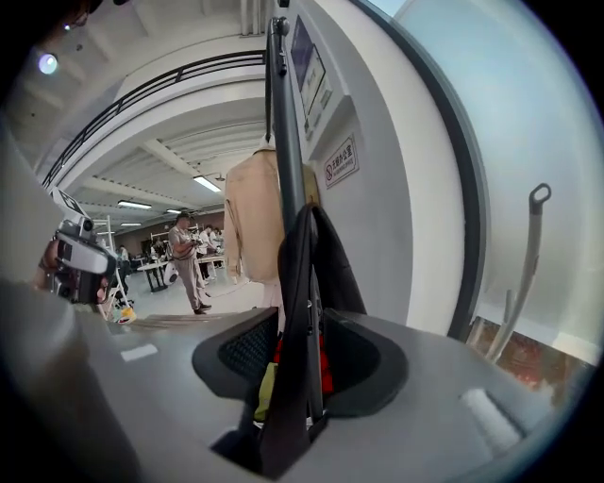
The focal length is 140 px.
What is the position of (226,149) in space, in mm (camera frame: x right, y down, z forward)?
(-1485, -1828, 2390)

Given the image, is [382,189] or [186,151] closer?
[382,189]

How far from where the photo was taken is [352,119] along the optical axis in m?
0.338

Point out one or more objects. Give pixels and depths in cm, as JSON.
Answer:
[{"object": "pole", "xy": [284, 114], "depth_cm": 12.2}, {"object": "person", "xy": [187, 259], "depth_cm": 194.9}]

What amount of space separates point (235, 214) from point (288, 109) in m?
0.669

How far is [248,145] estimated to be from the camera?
8.051 feet

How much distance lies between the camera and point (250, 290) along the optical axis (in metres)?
3.237

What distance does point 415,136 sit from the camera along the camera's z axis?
20.2 centimetres

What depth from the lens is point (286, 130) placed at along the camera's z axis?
0.405 feet

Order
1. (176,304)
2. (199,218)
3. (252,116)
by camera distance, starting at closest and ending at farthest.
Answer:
(252,116) → (176,304) → (199,218)

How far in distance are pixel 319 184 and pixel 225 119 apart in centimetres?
207.4

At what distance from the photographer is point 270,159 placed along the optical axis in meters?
0.722

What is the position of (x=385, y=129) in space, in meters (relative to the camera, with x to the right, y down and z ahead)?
(0.167, -0.217, 0.213)

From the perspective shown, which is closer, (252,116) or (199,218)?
(252,116)

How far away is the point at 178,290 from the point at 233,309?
2385mm

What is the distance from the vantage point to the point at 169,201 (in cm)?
409.1

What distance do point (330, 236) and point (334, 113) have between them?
45.6cm

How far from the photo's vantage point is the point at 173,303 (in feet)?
8.510
